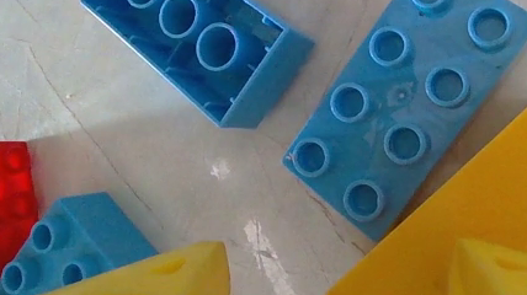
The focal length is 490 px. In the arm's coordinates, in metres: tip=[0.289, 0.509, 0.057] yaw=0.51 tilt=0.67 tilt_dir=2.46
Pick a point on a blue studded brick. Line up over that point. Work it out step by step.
Blue studded brick: pixel (411, 96)
Spot straight below the gripper: (351, 257)
Offset right in the image: about 0.013 m
Offset up in the image: about 0.035 m
Image right, in the arm's axes = (cos(yaw), sin(yaw)) = (cos(0.51), sin(0.51)) = (0.873, 0.488)
Image up, in the arm's axes = (-sin(yaw), cos(yaw)) = (-0.488, 0.873)
Move = offset right * image right + offset up * image up = 0.013 * (0.873, 0.488) + 0.035 * (-0.488, 0.873) = (-0.006, 0.037) m
Goal = tip + move = (0.289, 0.509) + (-0.006, 0.037) = (0.283, 0.546) m
Length of the move = sqrt((-0.006)^2 + 0.037^2) = 0.037 m
Lined up before the move (within 0.02 m)? 0.037 >= 0.02, so no
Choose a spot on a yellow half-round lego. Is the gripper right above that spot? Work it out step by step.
Yellow half-round lego: pixel (485, 205)
Spot straight below the gripper: (351, 257)
Offset right in the image: about 0.028 m
Offset up in the image: about 0.011 m
Image right, in the arm's axes = (cos(yaw), sin(yaw)) = (cos(0.51), sin(0.51)) = (0.873, 0.488)
Image up, in the arm's axes = (-sin(yaw), cos(yaw)) = (-0.488, 0.873)
Move = offset right * image right + offset up * image up = 0.028 * (0.873, 0.488) + 0.011 * (-0.488, 0.873) = (0.019, 0.023) m
Goal = tip + move = (0.289, 0.509) + (0.019, 0.023) = (0.308, 0.532) m
Length of the move = sqrt(0.019^2 + 0.023^2) = 0.030 m
Lined up (within 0.02 m)? 0.030 >= 0.02, so no
